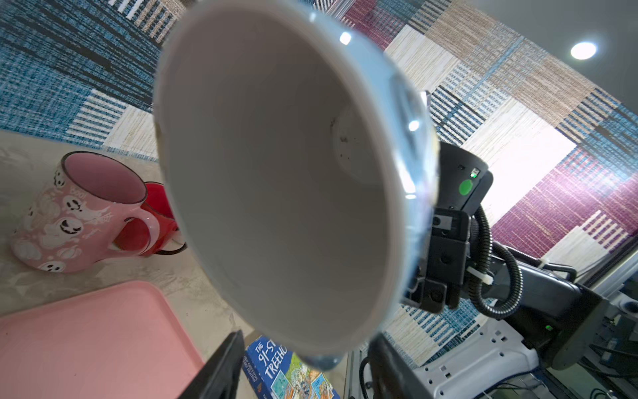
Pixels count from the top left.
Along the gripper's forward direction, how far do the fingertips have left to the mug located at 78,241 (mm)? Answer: 146 mm.
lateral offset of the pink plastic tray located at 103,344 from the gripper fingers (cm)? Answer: Estimate: 22.5 cm to the left.
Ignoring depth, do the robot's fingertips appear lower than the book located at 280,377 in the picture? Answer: No.
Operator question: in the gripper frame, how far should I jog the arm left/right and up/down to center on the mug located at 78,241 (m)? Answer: To line the gripper up with the mug located at 78,241 in its own frame, it should move 0.258 m to the left and 0.074 m down.
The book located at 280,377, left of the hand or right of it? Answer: It's left for the book located at 280,377.
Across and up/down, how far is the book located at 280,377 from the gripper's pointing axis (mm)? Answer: Move the gripper 39 mm to the left and 327 mm down.
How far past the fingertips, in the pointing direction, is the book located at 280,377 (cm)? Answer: Something like 13.8 cm.
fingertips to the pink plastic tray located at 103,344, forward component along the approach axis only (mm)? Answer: About 94 mm, forward only.
